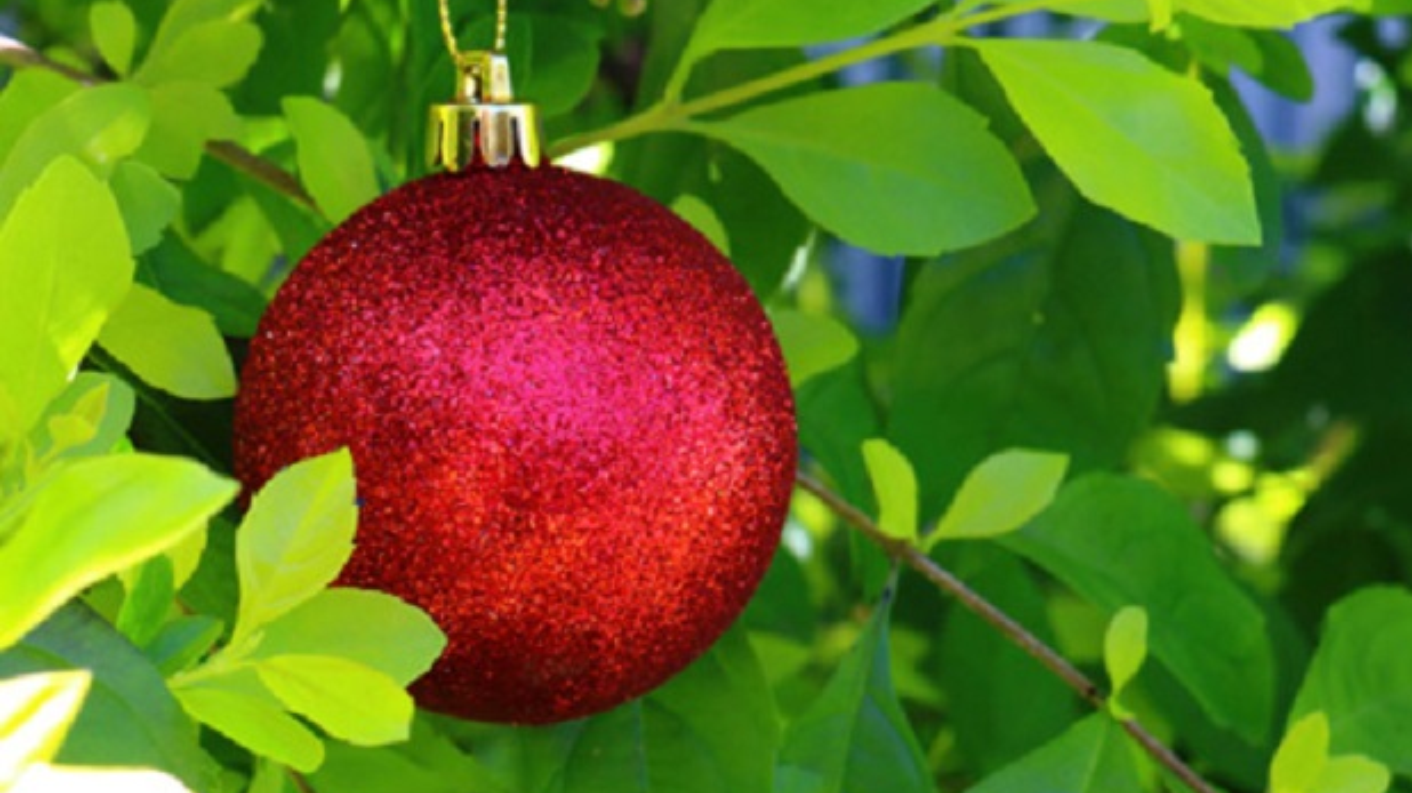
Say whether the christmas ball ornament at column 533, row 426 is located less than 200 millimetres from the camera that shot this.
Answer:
Nope
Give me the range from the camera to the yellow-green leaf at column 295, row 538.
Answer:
13 inches
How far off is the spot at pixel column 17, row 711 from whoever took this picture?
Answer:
11 inches
